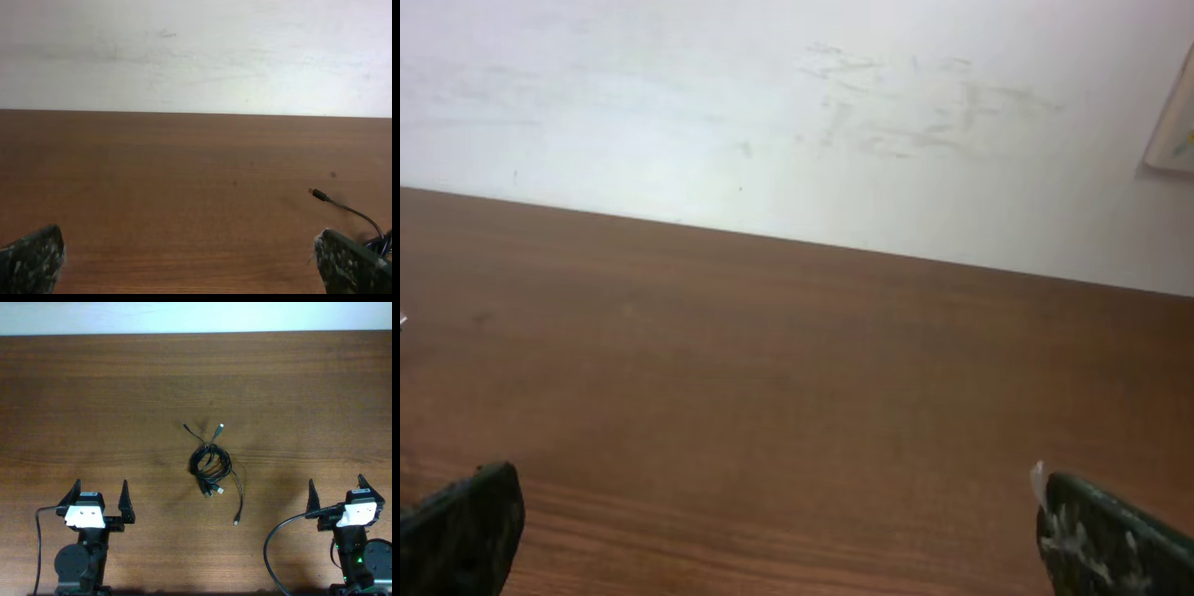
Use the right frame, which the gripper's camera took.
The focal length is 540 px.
**Question:** The surface at (980, 550) or the pale wall at (675, 98), farther from camera?
**Answer:** The pale wall at (675, 98).

**Question:** Can you tell how far the surface at (1179, 144) is from the camera, in centimeters?
**Answer:** Around 54.7 cm.

**Question:** How far does the surface at (1144, 126) lie from the point of view of this shot, in centimeters?
**Answer:** Around 54.9 cm.

**Question:** The surface at (717, 74) or the surface at (1113, 378), farther from camera?
**Answer:** The surface at (717, 74).

**Question:** what is distance of the surface at (1099, 35) to the camera
Report lengths in centimeters.
**Answer:** Around 51.4 cm.

